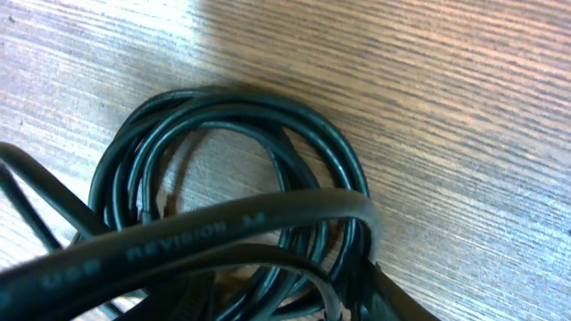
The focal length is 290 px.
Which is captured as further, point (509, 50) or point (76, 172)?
point (76, 172)

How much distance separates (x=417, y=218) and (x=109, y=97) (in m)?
0.16

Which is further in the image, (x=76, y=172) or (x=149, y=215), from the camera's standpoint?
(x=76, y=172)

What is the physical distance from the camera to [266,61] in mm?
127

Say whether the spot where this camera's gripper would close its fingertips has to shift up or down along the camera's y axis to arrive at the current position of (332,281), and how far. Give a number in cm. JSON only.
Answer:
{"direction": "down", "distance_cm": 2.0}

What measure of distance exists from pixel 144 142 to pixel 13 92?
0.10 metres

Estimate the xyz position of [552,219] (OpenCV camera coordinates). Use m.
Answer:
(0.103, 0.023, 0.110)

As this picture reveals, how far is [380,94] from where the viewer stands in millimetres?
118

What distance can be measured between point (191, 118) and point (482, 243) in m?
0.13

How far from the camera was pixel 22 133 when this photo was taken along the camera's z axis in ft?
0.55

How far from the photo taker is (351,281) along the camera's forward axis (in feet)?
0.30

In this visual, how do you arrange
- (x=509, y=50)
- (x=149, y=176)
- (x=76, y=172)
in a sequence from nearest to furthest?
(x=509, y=50), (x=149, y=176), (x=76, y=172)

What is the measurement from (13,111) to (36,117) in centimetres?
1.6

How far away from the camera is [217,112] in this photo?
12.2cm

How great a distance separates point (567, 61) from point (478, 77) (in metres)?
0.03

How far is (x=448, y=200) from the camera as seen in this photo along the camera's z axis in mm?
118

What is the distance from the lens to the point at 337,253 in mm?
132

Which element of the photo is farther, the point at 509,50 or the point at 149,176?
the point at 149,176

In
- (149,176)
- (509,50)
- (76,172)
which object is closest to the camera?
(509,50)

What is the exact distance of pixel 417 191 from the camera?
12.0cm

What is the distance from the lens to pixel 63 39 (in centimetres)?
15.1

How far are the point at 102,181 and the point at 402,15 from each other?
0.493ft

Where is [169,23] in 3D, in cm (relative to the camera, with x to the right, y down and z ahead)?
(-5.4, -6.4, 13.6)

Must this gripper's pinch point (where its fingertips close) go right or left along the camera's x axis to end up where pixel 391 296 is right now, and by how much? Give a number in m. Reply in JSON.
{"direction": "right", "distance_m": 0.024}

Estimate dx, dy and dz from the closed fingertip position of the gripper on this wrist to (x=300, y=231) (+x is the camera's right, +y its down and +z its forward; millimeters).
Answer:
(8, -3, 32)

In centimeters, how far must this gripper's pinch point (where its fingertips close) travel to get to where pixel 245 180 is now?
5.2

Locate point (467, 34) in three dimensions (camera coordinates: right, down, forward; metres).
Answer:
(0.070, -0.047, 0.108)
